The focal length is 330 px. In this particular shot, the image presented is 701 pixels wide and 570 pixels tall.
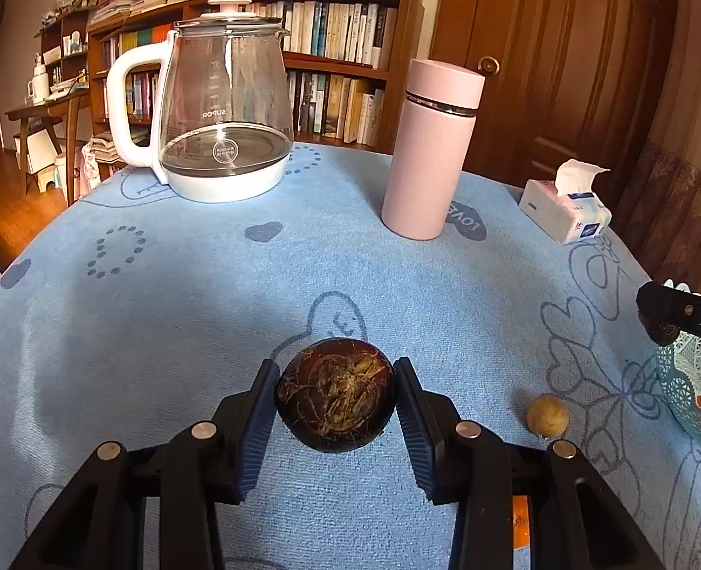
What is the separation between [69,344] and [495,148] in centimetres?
120.9

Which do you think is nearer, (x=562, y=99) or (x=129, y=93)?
(x=562, y=99)

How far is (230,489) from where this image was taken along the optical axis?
0.06m

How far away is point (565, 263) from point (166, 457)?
0.39 meters

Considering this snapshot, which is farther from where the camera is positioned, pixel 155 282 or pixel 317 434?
pixel 155 282

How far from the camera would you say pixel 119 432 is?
0.13 metres

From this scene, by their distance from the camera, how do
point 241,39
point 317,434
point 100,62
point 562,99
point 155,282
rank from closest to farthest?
point 317,434
point 155,282
point 241,39
point 562,99
point 100,62

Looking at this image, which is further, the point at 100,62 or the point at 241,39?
the point at 100,62

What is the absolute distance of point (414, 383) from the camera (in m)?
0.10

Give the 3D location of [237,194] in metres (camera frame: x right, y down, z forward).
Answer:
(-0.111, -0.089, 0.305)

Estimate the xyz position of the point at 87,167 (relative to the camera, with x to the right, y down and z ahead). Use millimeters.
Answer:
(-1493, -672, 1362)

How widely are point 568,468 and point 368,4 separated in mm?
1097

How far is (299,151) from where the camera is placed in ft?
1.37

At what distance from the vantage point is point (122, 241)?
0.23m

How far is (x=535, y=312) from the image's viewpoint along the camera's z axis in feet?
0.83

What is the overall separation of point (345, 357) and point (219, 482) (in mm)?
59

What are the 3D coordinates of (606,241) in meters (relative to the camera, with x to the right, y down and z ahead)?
(0.394, -0.065, 0.394)

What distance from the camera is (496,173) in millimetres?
1057

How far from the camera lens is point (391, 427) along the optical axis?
0.554 feet

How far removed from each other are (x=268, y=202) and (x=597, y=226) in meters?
0.43

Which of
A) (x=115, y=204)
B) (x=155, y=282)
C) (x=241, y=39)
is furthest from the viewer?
(x=115, y=204)

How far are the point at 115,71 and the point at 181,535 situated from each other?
351 millimetres

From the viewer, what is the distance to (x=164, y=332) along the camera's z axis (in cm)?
18.3
